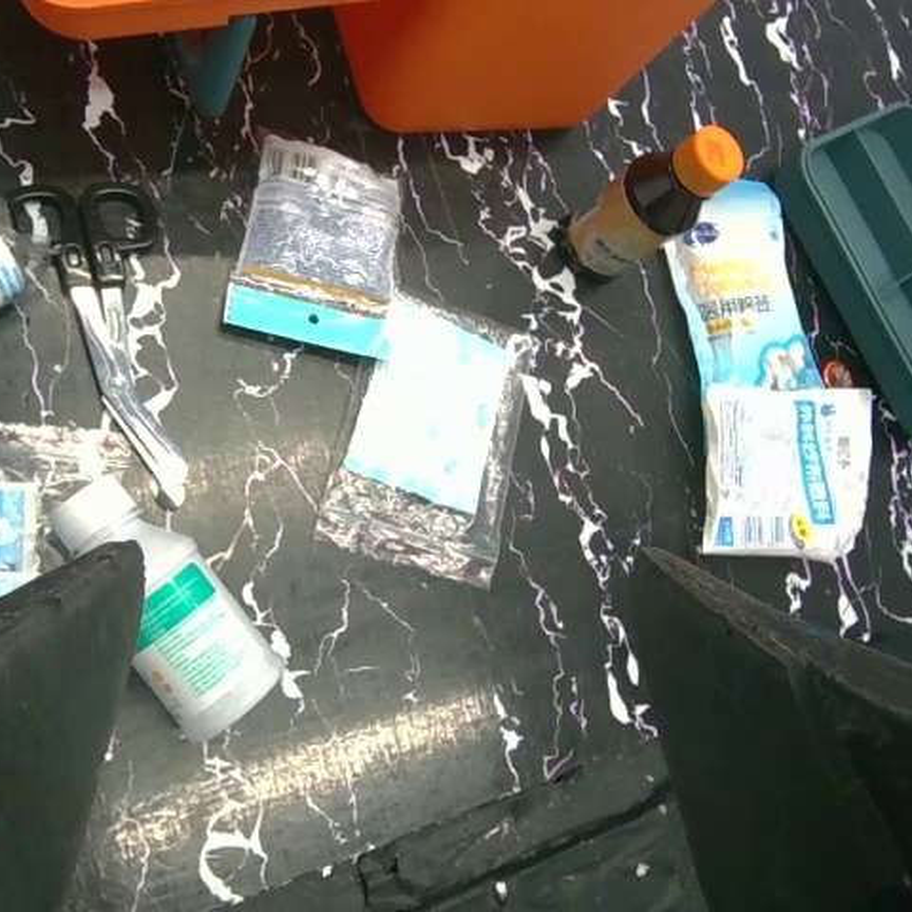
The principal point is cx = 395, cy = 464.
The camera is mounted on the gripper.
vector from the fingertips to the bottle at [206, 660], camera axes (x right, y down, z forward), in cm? (-6.5, 5.2, 14.1)
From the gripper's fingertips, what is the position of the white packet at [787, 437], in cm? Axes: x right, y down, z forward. (21.8, -3.2, 30.1)
